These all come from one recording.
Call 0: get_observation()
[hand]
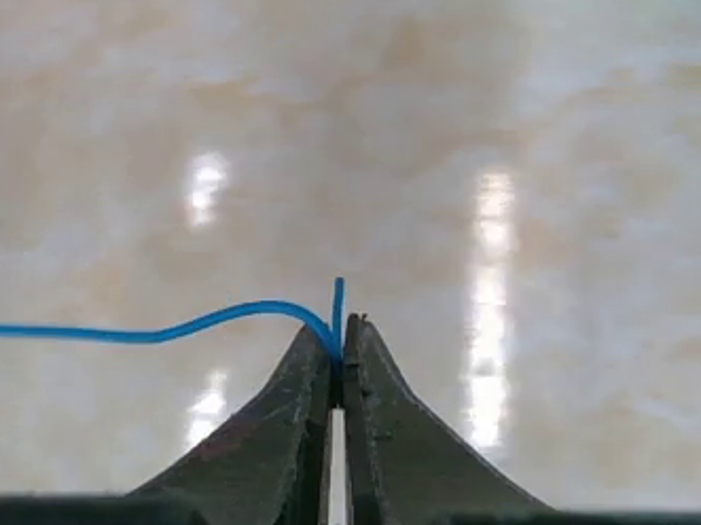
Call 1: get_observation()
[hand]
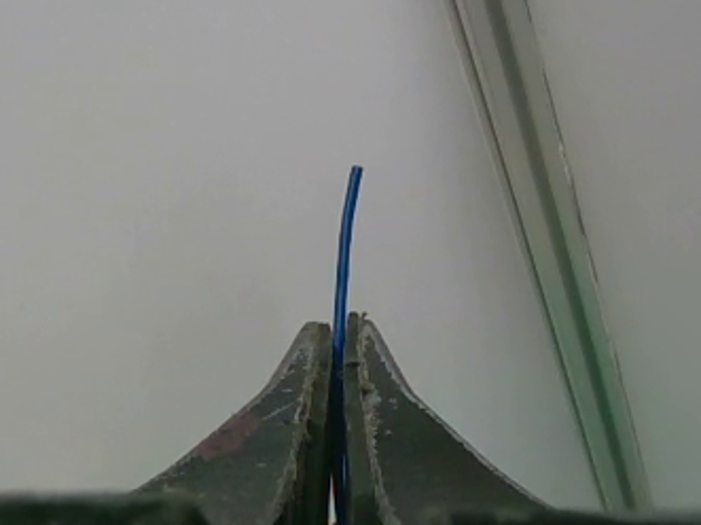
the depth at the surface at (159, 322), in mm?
About 469 millimetres
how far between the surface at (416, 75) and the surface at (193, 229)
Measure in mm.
About 146 millimetres
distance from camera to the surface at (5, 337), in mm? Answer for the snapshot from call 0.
About 374 millimetres
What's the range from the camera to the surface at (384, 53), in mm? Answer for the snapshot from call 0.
About 304 millimetres
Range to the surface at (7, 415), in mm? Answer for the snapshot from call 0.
About 378 millimetres
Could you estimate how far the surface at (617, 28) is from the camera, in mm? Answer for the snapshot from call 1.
About 359 millimetres
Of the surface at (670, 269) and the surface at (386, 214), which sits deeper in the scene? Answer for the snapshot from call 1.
The surface at (386, 214)
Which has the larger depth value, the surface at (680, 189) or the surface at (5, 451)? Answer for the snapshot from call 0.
The surface at (5, 451)
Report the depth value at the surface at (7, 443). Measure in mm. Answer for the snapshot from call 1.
About 479 millimetres
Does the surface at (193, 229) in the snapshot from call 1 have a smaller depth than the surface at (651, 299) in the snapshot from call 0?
No
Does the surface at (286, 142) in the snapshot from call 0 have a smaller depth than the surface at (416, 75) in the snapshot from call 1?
Yes
